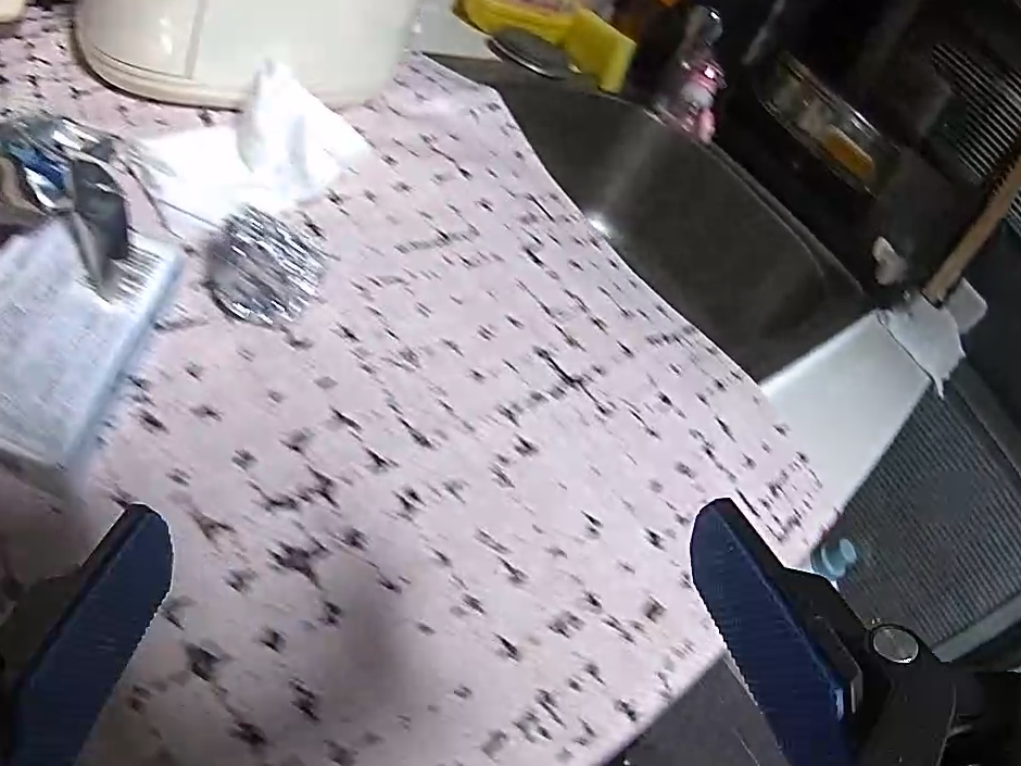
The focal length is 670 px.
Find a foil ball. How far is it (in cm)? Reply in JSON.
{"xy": [266, 270], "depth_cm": 24.1}
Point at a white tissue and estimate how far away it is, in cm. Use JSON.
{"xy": [293, 134], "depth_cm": 32.0}
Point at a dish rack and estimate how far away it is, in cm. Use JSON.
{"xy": [929, 41], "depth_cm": 62.0}
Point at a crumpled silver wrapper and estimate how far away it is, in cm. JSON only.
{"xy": [38, 172], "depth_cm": 21.4}
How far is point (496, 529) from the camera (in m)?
0.232
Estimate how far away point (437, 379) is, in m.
0.274
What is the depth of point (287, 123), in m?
0.320
